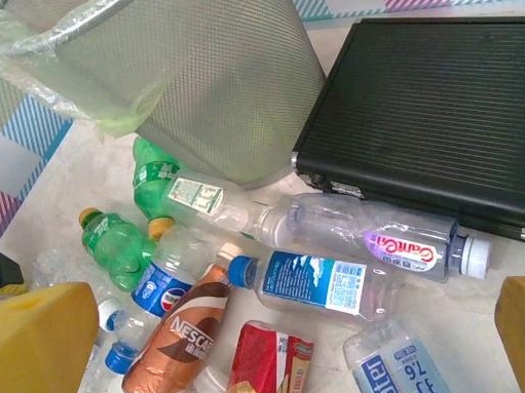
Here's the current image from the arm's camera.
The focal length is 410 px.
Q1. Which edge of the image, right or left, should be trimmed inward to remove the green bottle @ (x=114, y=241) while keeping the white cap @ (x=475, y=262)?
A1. left

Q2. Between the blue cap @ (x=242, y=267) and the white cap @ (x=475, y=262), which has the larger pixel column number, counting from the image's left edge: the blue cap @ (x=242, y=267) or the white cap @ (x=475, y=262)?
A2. the white cap

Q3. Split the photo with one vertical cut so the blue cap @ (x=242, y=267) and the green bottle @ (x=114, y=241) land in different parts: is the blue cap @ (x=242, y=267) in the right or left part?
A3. right

